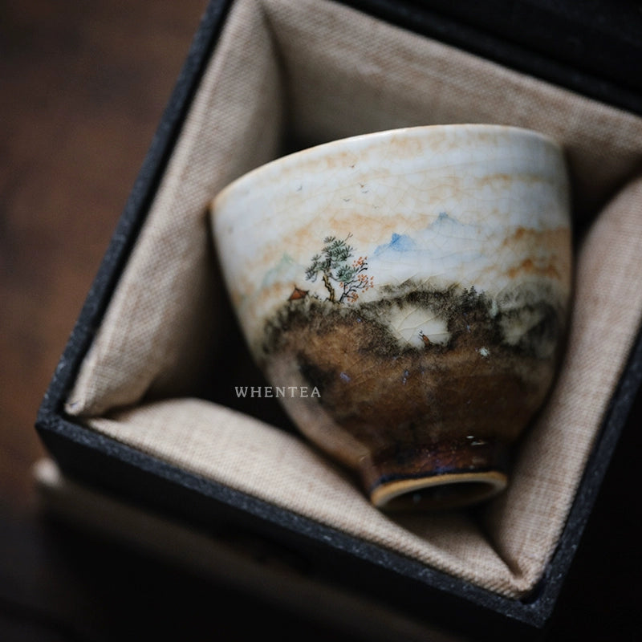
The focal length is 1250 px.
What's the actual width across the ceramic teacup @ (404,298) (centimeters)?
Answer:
6.7
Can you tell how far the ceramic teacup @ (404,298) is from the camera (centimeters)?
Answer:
22.0
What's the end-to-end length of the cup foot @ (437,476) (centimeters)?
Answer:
2.6
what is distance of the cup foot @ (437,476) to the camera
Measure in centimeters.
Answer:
22.8
